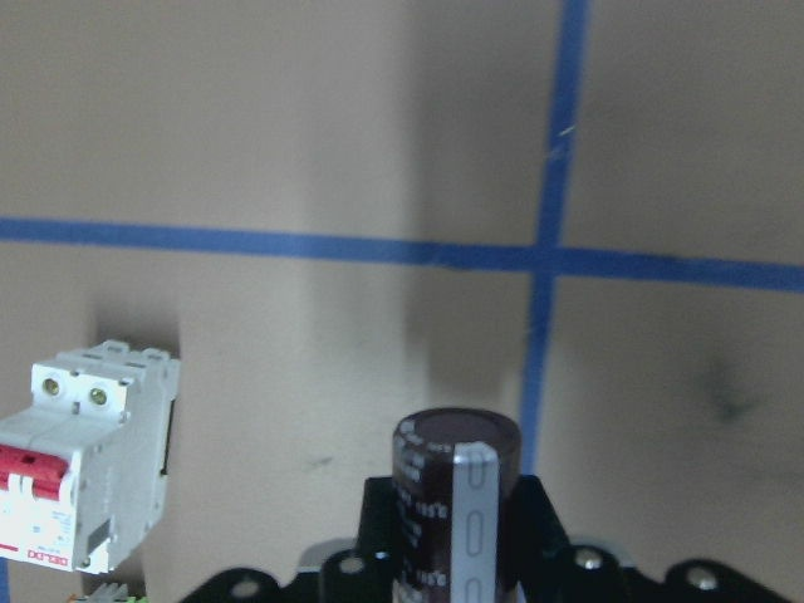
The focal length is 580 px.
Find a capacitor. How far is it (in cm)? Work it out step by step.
Position in the image: (456, 455)
Edges: (397, 505), (508, 505)
Size in the image = 508 - 397 = 111 px
Real size ≈ 2.6 cm
Distance from the camera = focal length · real size / size in the image = 580 · 2.6 / 111 = 13.6 cm
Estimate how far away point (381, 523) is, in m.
0.13
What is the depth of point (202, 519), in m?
0.25
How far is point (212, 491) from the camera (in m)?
0.25
